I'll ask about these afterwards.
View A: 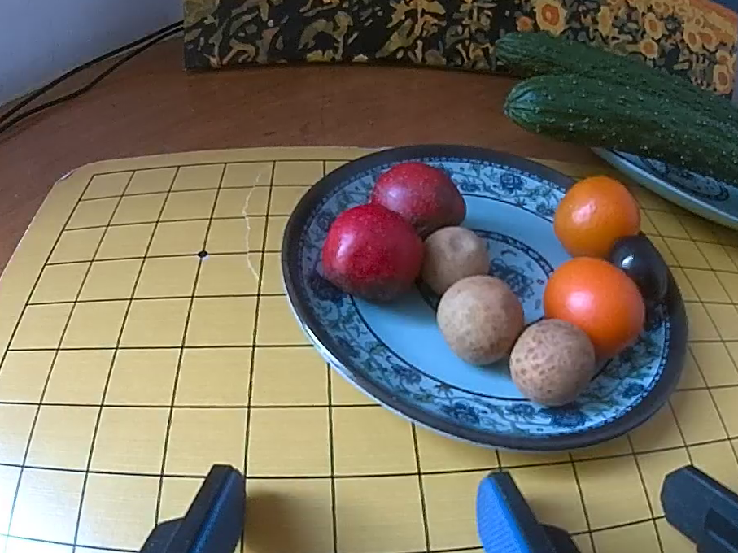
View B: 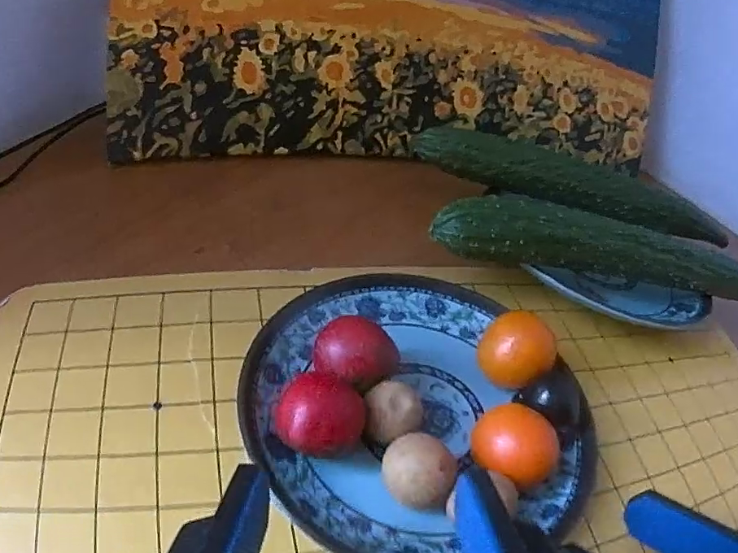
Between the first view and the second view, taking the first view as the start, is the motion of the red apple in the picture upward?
no
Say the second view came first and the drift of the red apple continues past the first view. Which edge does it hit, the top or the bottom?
the top
